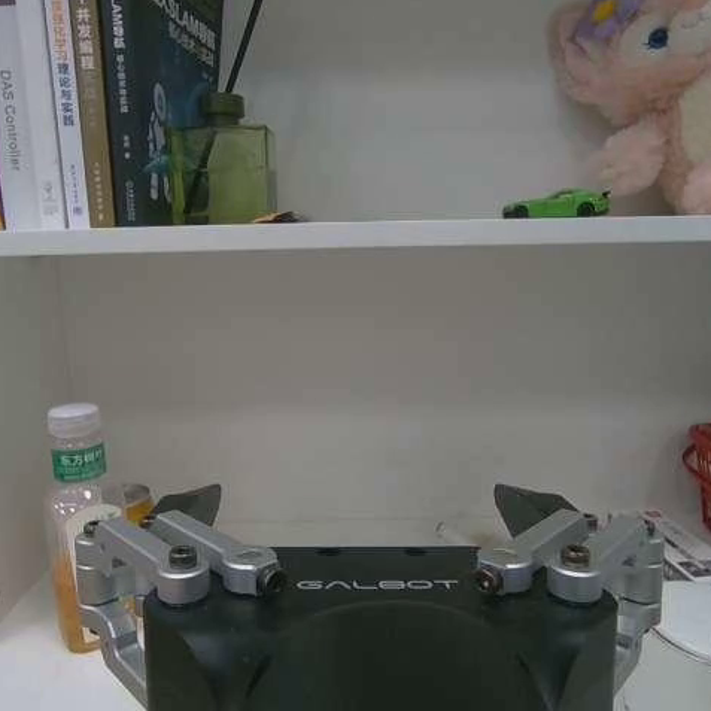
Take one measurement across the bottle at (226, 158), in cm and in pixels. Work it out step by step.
Physical size ≈ 9.2 cm
Opposite edges: (170, 158), (273, 158)
Apparent size = 273 - 170 = 103 px
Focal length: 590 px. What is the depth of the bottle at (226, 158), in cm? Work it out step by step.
Depth = focal length · physical size / apparent size = 590 · 9.2 / 103 = 52.7 cm
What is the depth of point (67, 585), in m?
0.476
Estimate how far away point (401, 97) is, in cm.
62.4
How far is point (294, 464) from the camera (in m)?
0.703
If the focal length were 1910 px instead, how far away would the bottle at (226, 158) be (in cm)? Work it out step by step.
Depth = focal length · physical size / apparent size = 1910 · 9.2 / 103 = 170.6 cm
